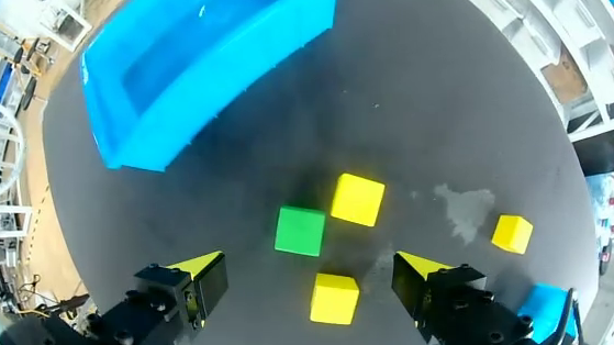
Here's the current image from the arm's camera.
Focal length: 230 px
Set the gripper width for the green cube: how wide is it?
A: 4.9 cm B: 1.9 cm C: 3.1 cm
C
